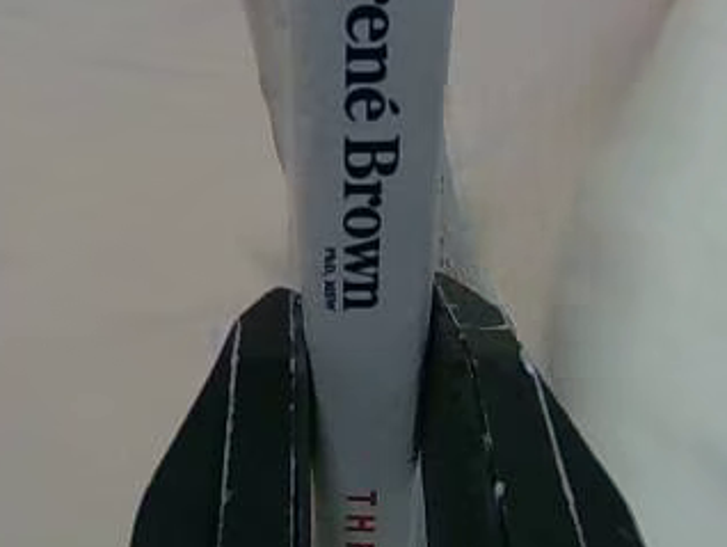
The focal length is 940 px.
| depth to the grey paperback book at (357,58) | 7.2cm. |
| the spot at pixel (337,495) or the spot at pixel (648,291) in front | The spot at pixel (337,495). |
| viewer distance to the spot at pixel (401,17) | 7.0cm. |
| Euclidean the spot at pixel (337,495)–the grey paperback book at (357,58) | 4.8cm. |
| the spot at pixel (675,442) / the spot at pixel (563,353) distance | 4.0cm. |
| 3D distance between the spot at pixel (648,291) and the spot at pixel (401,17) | 16.9cm. |
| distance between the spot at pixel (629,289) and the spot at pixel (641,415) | 3.6cm. |
